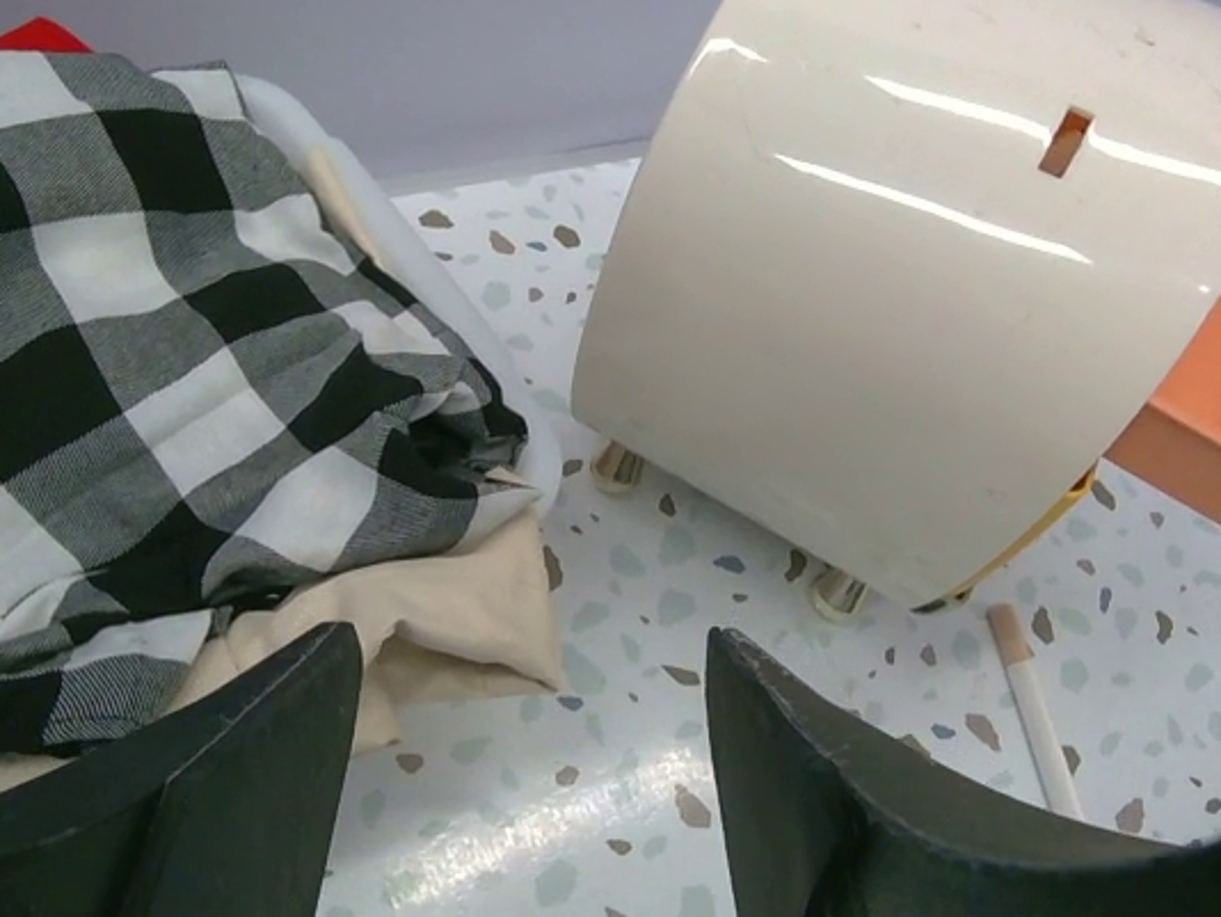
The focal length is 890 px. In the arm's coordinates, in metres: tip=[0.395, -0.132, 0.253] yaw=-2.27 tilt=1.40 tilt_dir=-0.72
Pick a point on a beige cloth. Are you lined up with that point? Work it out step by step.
Beige cloth: at (456, 627)
Where the gripper would land, going straight down: (458, 877)
Offset right in the picture ≈ -0.010 m
Offset up in the picture ≈ 0.043 m
Picture right, in the arm's axes = (cos(yaw), sin(yaw)) = (cos(-2.27), sin(-2.27)) = (-0.644, -0.765)
Picture up, in the arm's axes = (-sin(yaw), cos(yaw)) = (0.765, -0.644)
Move = offset right * picture right + offset up * picture up = -0.010 * (-0.644, -0.765) + 0.043 * (0.765, -0.644) = (0.039, -0.020) m
Goal = tip + move = (0.395, -0.132) + (0.039, -0.020) = (0.434, -0.152) m
Distance to move = sqrt(0.039^2 + (-0.020)^2) = 0.044 m
Lined up (within 0.02 m)? 0.044 >= 0.02, so no
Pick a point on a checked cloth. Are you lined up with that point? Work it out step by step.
Checked cloth: at (140, 405)
Where the gripper would land, going straight down: (458, 877)
Offset right in the picture ≈ -0.116 m
Offset up in the picture ≈ 0.117 m
Picture right, in the arm's axes = (cos(yaw), sin(yaw)) = (cos(-2.27), sin(-2.27)) = (-0.644, -0.765)
Picture up, in the arm's axes = (-sin(yaw), cos(yaw)) = (0.765, -0.644)
Move = offset right * picture right + offset up * picture up = -0.116 * (-0.644, -0.765) + 0.117 * (0.765, -0.644) = (0.164, 0.013) m
Goal = tip + move = (0.395, -0.132) + (0.164, 0.013) = (0.559, -0.119) m
Distance to move = sqrt(0.164^2 + 0.013^2) = 0.165 m
Lined up (within 0.02 m)? 0.165 >= 0.02, so no
